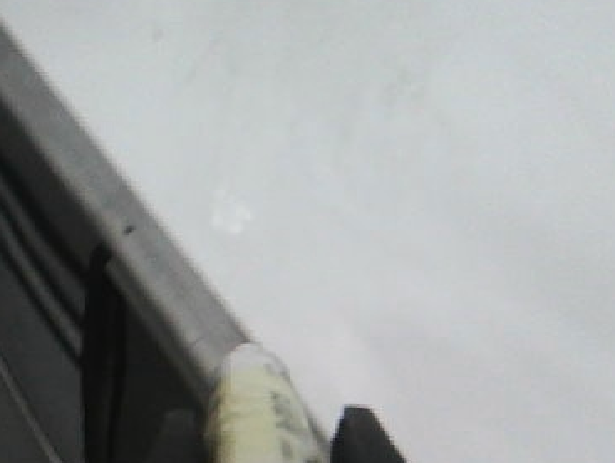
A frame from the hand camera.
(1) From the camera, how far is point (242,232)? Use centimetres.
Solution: The camera is 27.6 centimetres from point (242,232).
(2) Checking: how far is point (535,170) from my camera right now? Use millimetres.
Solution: Maybe 240 millimetres.
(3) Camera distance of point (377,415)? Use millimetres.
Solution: 238 millimetres, roughly.
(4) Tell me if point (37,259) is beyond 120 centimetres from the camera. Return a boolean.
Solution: False
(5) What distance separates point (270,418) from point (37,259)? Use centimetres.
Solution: Close to 44.7 centimetres.
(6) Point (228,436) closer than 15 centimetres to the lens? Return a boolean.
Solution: True
